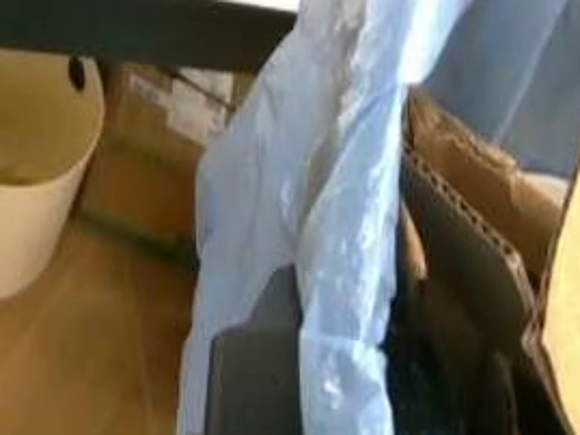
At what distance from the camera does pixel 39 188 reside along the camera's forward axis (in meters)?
0.780

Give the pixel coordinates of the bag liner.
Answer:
(356,347)

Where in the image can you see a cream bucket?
[1, 164]

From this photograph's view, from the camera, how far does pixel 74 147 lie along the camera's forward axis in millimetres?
921

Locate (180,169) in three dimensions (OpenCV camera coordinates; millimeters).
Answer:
(-153, -49, 967)

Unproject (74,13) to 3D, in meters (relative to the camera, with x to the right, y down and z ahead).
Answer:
(-0.067, -0.047, 0.216)

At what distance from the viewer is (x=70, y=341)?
97.2cm

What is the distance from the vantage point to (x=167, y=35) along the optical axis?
0.783ft

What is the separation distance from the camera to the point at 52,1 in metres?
0.209

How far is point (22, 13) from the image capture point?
211mm

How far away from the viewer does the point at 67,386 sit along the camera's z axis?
0.943m

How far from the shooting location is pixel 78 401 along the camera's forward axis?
94.3 centimetres
